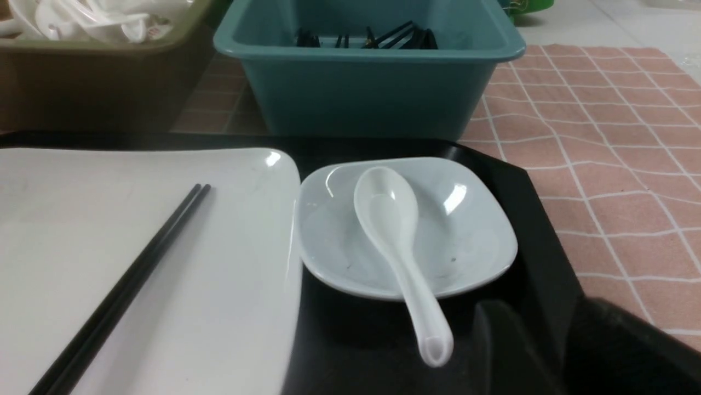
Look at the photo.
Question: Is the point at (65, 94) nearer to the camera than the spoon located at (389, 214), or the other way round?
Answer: spoon located at (389, 214)

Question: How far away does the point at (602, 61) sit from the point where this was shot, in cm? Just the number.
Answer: 58.3

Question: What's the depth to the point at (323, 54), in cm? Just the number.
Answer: 34.5

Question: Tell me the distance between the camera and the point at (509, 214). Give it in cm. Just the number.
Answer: 31.1

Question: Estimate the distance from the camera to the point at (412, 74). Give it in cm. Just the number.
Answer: 36.2

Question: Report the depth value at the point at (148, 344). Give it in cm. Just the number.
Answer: 25.2

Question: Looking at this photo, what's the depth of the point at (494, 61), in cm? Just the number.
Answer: 35.0

